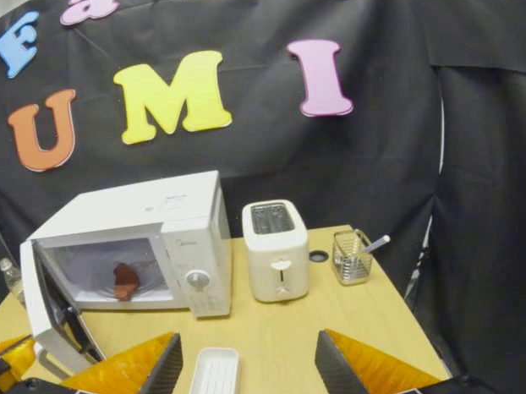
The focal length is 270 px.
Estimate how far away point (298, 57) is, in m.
0.68
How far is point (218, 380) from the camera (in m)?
0.40
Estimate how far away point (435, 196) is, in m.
0.89
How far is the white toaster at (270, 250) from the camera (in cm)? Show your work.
Real size ≈ 12.2 cm
Edge pixels: (247, 254), (308, 246)
Size in pixels = √((308 − 247)² + (254 − 246)²) = 62 px
Depth = focal length × real size ÷ size in pixels = 270 × 12.2 ÷ 62 = 53.1 cm
